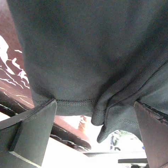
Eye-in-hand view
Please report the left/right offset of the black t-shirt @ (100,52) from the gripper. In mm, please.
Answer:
4 mm to the right
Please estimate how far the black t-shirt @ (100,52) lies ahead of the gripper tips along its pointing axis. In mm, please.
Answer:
9 mm
